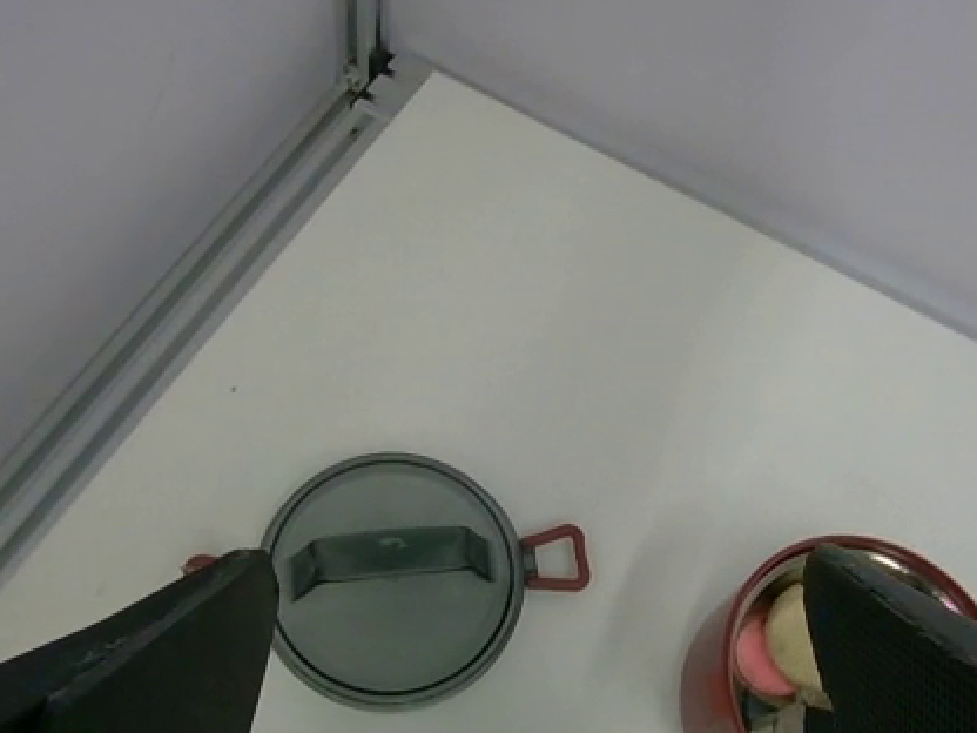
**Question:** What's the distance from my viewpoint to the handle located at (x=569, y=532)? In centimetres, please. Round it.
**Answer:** 53 centimetres.

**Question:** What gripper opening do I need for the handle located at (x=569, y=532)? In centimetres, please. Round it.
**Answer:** 3 centimetres.

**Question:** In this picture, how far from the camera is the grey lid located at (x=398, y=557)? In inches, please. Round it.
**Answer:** 18 inches.

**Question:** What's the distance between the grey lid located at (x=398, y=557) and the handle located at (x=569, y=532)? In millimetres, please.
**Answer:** 109 millimetres.

